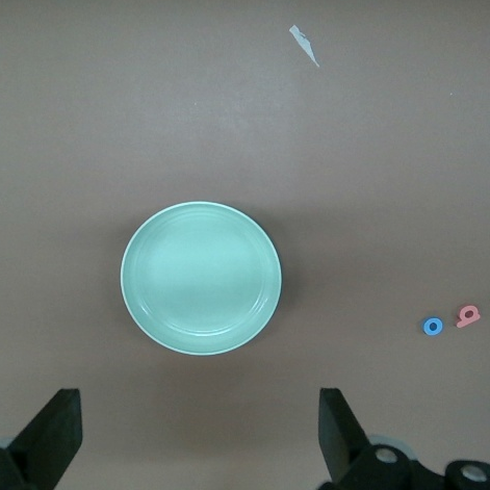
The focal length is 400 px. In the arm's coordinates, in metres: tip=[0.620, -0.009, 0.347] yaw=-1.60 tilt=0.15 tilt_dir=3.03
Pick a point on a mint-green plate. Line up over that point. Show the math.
Mint-green plate: pixel (201, 274)
Going straight down, the gripper lands at: (221, 228)
Error right in the image ≈ -0.027 m
Error up in the image ≈ -0.059 m
Image right, in the arm's axes = (cos(yaw), sin(yaw)) = (cos(-1.60), sin(-1.60)) = (-0.029, -1.000)
Image up, in the arm's axes = (-sin(yaw), cos(yaw)) = (1.000, -0.029)
Move = error right × image right + error up × image up = -0.027 × (-0.029, -1.000) + (-0.059) × (1.000, -0.029) = (-0.058, 0.029) m
New position = tip + move = (0.620, -0.009) + (-0.058, 0.029) = (0.562, 0.020) m
Distance to move = √((-0.058)² + 0.029²) = 0.065 m
Already lined up (within 0.02 m)? 0.065 ≥ 0.02, so no
